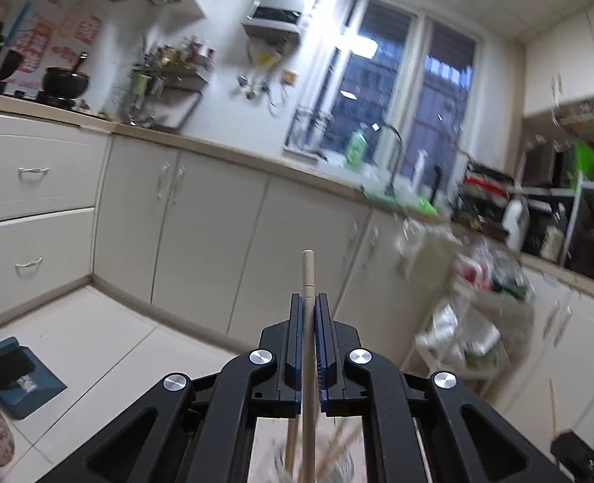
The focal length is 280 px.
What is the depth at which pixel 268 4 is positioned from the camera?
3.789 feet

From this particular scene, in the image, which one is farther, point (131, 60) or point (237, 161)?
point (131, 60)

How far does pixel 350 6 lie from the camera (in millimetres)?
1402

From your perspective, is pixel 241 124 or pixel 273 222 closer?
pixel 273 222

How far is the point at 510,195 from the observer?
1.147m

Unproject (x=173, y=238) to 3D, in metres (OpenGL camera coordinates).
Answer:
(-0.492, 0.009, -1.025)

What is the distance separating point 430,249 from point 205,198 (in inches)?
32.19

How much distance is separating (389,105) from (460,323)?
1.371 metres

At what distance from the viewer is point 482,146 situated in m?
1.398

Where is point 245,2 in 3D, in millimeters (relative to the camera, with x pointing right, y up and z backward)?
(-361, 1586, -1301)

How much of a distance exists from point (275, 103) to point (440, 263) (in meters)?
1.216

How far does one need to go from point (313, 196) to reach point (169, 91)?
1.179m

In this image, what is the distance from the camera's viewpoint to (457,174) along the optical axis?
5.070 ft

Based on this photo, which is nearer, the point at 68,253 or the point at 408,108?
the point at 68,253

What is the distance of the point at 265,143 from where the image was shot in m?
1.491

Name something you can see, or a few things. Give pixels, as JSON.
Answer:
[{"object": "wooden chopstick", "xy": [308, 272]}, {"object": "glass jar", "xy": [342, 474]}, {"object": "dustpan", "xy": [19, 380]}]

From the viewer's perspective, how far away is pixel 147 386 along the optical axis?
745 mm

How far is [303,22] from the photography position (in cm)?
117.5
